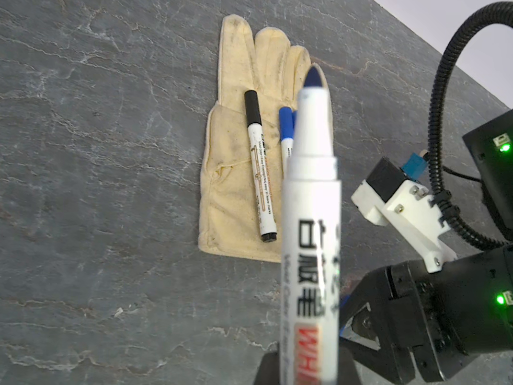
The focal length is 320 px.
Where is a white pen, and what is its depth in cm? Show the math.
Location: (311, 254)
Opposite edges: (281, 281), (339, 282)
Apparent size = √((339 − 281)² + (282 − 281)²) = 58 px
Physical size ≈ 1.2 cm
Depth = focal length × physical size / apparent size = 320 × 1.2 / 58 = 6.6 cm
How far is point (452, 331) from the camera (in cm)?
19.7
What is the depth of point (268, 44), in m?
0.36
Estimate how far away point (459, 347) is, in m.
0.20
